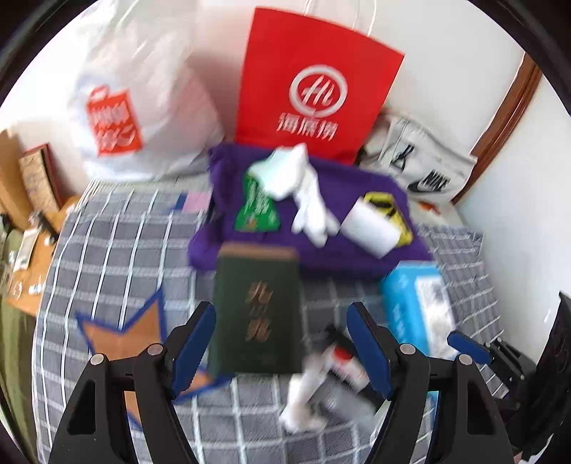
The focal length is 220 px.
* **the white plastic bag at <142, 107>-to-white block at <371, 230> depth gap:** 0.117 metres
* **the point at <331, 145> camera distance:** 0.347 metres
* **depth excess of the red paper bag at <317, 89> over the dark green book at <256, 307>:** 0.078 metres
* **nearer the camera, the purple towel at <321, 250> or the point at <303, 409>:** the point at <303, 409>
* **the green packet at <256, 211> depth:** 0.295 metres
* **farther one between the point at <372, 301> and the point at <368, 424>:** the point at <372, 301>
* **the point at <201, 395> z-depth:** 0.175 metres
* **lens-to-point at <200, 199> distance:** 0.301 metres
